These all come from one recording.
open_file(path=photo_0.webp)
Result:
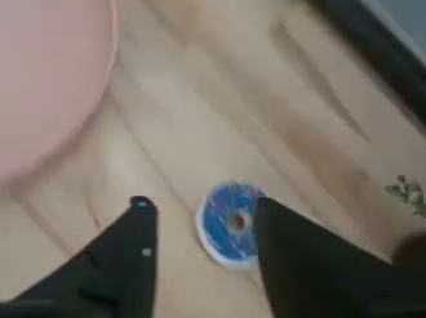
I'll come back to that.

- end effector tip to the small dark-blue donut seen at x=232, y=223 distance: 14.9 cm
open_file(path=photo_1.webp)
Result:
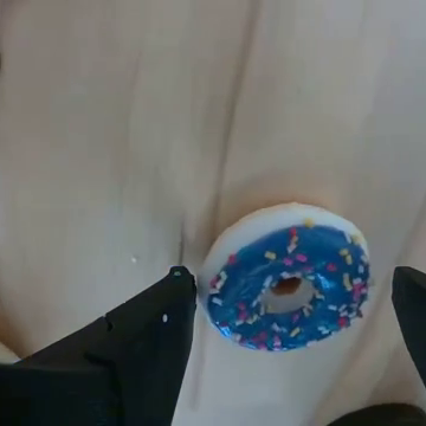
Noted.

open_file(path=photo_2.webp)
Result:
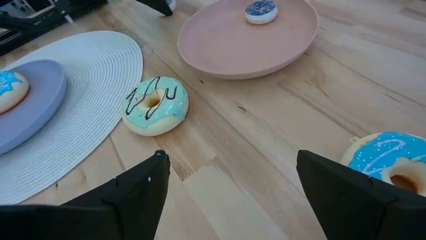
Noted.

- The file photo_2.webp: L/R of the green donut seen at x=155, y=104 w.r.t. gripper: left
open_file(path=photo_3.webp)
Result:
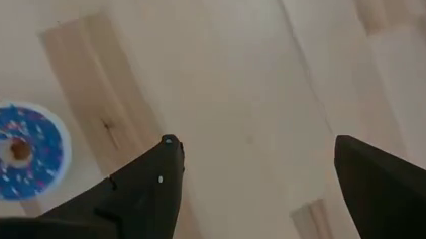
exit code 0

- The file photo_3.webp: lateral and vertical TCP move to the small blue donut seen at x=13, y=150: left 11.1 cm, then down 2.4 cm
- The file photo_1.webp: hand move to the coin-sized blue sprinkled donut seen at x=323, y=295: right 0.7 cm, then down 0.0 cm, then back 0.7 cm
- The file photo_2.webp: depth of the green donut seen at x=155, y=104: 26.1 cm
